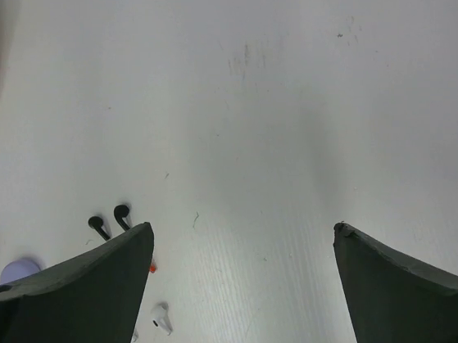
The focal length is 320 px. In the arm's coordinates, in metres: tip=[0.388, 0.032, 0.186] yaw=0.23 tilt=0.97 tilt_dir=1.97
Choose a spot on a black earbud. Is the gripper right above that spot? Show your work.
Black earbud: at (121, 210)
Spot straight below the gripper: (285, 220)
Error right in the picture ≈ -0.179 m
Error up in the picture ≈ 0.010 m
Picture right, in the arm's axes = (cos(yaw), sin(yaw)) = (cos(0.23), sin(0.23)) = (0.974, 0.228)
Picture up, in the arm's axes = (-sin(yaw), cos(yaw)) = (-0.228, 0.974)
Move = error right × picture right + error up × picture up = -0.179 × (0.974, 0.228) + 0.010 × (-0.228, 0.974) = (-0.177, -0.031) m
Target = tip + move = (0.388, 0.032) + (-0.177, -0.031) = (0.211, 0.001) m
Length of the move = √((-0.177)² + (-0.031)²) = 0.180 m
Lined up (within 0.02 m)? 0.180 ≥ 0.02, so no
